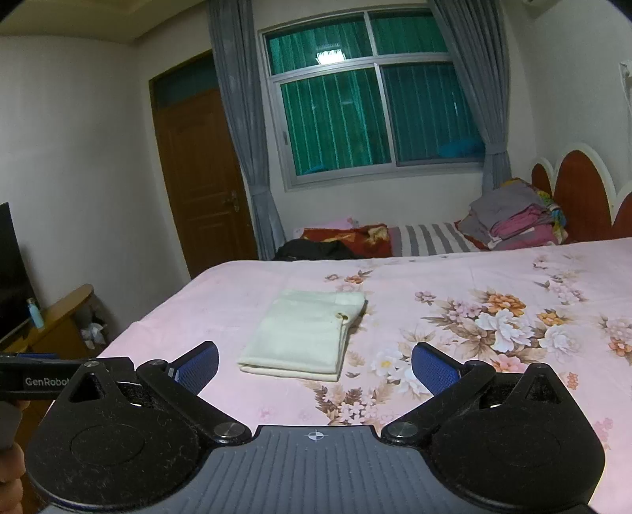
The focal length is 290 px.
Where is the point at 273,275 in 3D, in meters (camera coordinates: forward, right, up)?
(0.895, -0.132, -0.009)

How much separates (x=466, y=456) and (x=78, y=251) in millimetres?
2404

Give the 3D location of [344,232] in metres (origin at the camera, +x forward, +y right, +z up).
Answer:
(1.882, 0.178, 0.262)

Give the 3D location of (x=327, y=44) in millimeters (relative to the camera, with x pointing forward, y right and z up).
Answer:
(1834, 85, 1833)

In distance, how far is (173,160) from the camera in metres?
2.359

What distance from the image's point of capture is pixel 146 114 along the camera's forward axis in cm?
219.9

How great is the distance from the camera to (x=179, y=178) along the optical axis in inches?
95.07

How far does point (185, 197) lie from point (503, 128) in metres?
2.774

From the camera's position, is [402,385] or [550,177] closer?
[402,385]

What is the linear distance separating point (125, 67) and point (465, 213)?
3.361 meters

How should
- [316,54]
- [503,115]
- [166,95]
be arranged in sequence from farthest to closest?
[166,95], [316,54], [503,115]

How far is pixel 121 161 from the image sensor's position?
79.40 inches

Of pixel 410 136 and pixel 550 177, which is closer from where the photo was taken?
pixel 550 177

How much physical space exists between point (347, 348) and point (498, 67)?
2349 millimetres

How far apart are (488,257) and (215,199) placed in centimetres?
225.1

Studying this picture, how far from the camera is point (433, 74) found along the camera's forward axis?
1.762 metres

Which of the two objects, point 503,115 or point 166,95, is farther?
point 166,95

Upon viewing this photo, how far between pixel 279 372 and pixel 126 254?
2288 mm

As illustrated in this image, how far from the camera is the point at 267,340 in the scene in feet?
1.776

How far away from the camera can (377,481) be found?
4.2 centimetres

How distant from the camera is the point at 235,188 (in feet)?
7.700

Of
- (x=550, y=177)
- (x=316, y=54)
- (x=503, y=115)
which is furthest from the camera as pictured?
(x=316, y=54)

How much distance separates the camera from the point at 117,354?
22.01 inches
